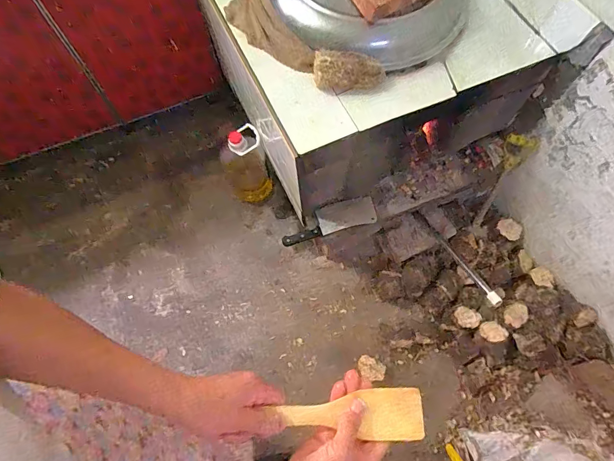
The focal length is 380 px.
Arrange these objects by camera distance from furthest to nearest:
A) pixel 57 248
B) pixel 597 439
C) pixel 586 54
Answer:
pixel 57 248
pixel 597 439
pixel 586 54

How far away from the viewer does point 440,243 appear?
125.1 centimetres

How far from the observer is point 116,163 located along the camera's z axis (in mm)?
1374

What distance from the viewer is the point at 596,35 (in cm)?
79.0

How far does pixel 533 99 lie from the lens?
39.53 inches

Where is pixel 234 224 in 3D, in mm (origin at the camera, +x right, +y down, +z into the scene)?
(-256, -21, 1386)

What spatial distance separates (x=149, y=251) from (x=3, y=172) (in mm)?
510

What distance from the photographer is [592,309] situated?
1.075m

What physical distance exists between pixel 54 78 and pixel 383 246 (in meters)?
1.106

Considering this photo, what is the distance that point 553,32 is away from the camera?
88.7 cm

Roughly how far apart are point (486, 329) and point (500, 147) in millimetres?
552

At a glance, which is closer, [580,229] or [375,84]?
[375,84]

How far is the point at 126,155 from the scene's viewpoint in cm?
136.3

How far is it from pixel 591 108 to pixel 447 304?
0.678 m

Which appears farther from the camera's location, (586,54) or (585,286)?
(585,286)

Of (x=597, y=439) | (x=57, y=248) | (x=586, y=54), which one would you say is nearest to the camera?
(x=586, y=54)

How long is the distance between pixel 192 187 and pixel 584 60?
1.198 m

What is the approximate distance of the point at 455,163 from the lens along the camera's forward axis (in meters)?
1.140

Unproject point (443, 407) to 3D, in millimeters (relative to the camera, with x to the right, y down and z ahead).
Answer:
(425, 549, 1176)

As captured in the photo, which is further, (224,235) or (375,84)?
(224,235)

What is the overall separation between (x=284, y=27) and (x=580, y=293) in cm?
111.2

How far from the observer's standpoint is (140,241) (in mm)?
1359

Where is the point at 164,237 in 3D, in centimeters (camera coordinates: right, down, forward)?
(-49.2, 2.4, 136.8)
